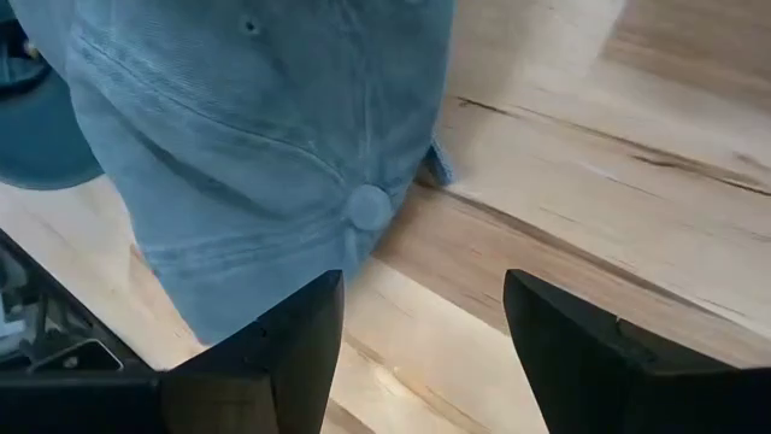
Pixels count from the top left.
**Please provide the camera-relative position of the top button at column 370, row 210 as an (x, y, z) triple in centimetres, using the convention x right, y up, z backward.**
-0.8, 0.2, -14.3

**Assuming the axes x right, y up, z backward, what is the location of the blue hat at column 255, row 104 in centimetres relative to the camera?**
-4.5, 3.7, -12.8

